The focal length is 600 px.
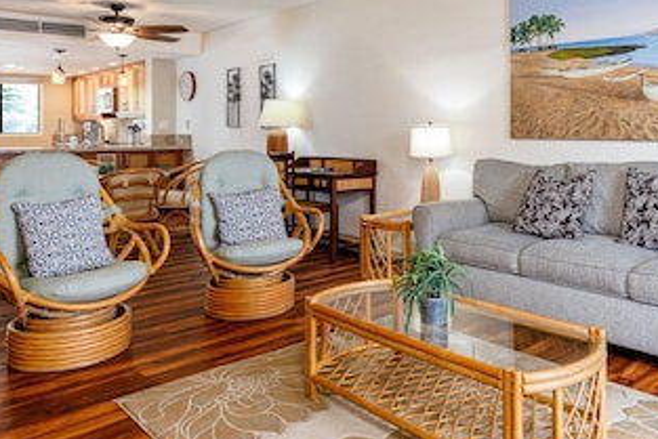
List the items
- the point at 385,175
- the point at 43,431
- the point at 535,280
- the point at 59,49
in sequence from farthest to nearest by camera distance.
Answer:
the point at 59,49, the point at 385,175, the point at 535,280, the point at 43,431

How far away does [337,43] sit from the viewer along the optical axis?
593 centimetres

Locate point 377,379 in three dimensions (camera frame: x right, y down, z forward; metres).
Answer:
(0.23, 0.69, 2.71)

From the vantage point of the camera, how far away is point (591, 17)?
3657 mm

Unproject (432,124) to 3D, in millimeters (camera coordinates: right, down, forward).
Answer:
(879, -798, 4873)

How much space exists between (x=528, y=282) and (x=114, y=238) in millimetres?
3520

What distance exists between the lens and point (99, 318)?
333cm

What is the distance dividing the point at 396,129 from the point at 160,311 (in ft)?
8.28

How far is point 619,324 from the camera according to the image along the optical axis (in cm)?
284

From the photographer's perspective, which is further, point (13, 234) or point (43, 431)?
point (13, 234)

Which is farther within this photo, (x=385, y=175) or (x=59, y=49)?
(x=59, y=49)

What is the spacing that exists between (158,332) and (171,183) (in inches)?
127

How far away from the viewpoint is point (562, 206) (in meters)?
3.45

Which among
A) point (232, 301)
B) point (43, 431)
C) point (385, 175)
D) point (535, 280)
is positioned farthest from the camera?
point (385, 175)

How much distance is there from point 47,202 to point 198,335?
109cm

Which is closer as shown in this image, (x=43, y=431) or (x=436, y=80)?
(x=43, y=431)

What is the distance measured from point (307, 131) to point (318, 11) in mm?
1268

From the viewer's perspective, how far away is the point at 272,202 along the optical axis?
413 cm

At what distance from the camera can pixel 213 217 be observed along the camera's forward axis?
13.1 feet

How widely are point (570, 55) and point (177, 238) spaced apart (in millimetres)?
4483

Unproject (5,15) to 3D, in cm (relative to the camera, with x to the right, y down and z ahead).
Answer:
(-347, -227, 698)

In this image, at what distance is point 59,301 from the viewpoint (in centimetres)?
311

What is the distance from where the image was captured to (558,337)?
2152mm
